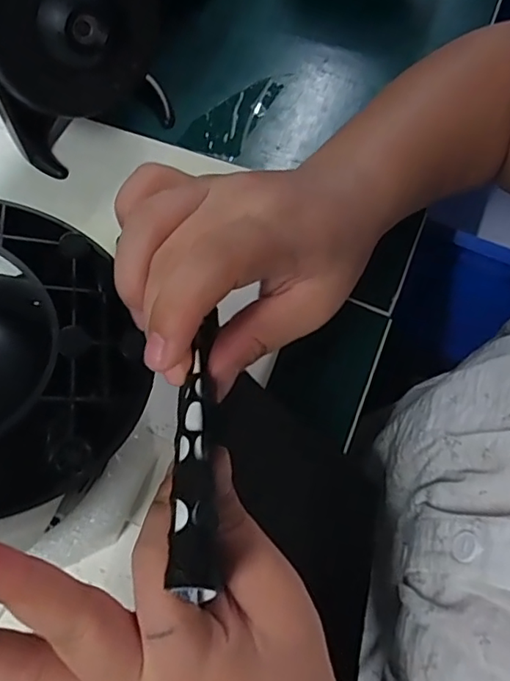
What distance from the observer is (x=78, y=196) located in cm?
35.7

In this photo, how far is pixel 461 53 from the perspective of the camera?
1.007 ft

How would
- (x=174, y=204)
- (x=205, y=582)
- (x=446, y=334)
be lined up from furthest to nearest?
(x=446, y=334) > (x=174, y=204) > (x=205, y=582)

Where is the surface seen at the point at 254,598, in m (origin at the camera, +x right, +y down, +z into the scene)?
(-0.002, 0.082, 0.192)

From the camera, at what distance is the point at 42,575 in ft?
0.521

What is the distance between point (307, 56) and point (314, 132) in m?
0.081

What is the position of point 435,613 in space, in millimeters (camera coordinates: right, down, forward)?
(74, 113, 259)

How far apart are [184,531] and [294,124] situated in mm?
309

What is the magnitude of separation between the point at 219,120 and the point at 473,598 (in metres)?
0.318

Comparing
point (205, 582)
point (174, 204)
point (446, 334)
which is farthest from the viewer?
point (446, 334)

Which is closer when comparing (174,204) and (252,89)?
(174,204)

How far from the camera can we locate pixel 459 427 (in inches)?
11.01

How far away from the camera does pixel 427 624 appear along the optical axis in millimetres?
263

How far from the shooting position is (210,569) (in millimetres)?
164

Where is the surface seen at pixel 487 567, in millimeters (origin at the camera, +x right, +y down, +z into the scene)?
(91, 88, 245)

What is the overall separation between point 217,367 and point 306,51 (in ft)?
1.079

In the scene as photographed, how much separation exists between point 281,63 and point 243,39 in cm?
3.8

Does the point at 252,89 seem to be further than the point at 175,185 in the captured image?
Yes

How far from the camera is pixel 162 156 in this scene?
14.60 inches

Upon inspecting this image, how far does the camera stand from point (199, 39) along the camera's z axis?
395 mm

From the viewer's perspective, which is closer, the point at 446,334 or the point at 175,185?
the point at 175,185

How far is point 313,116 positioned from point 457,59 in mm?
112

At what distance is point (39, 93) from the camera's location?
30.3 cm
